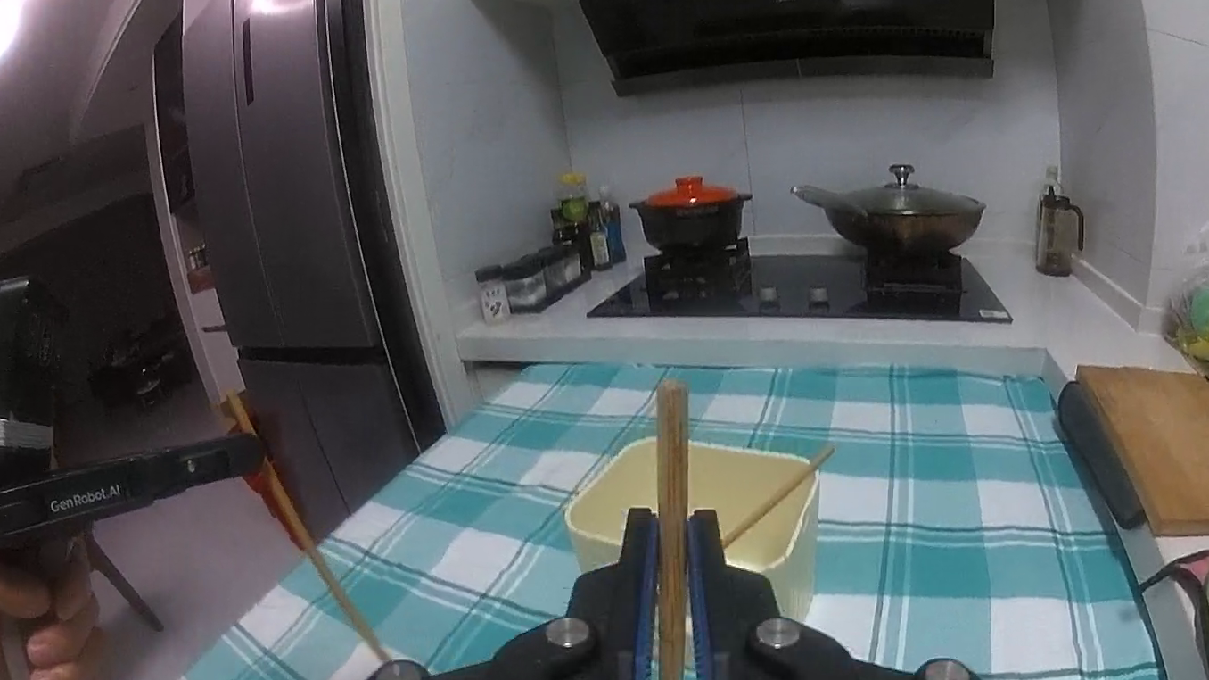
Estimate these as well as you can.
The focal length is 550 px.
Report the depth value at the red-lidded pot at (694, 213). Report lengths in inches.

The camera is 39.6in from the red-lidded pot at (694, 213).

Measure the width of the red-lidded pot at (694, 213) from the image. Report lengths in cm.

Maybe 20.0cm.

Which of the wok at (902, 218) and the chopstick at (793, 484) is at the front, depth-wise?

The chopstick is in front.

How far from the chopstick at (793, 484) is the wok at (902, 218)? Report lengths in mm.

Somewhere around 626mm.

